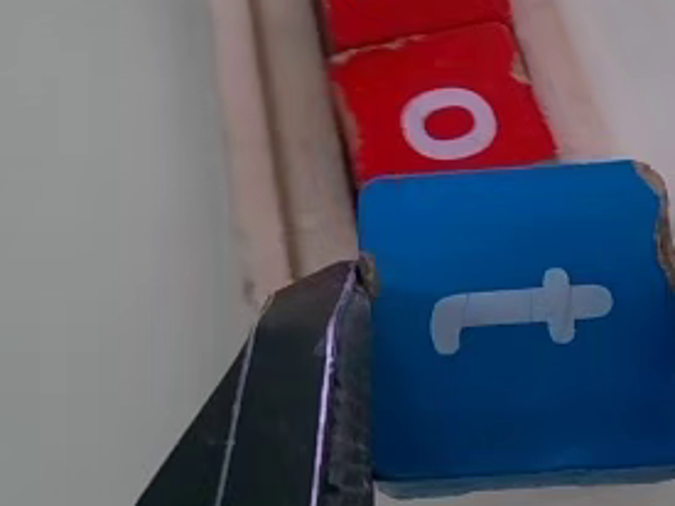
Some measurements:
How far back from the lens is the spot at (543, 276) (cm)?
9.4 centimeters from the camera.

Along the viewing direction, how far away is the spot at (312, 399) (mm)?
Looks like 72 millimeters.

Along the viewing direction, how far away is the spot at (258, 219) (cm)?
Roughly 15.4 centimeters from the viewpoint.

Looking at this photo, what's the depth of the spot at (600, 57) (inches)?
The depth is 6.6 inches.

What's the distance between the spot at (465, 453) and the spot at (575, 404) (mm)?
About 11 millimeters apart.

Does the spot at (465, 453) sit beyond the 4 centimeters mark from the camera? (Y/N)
Y

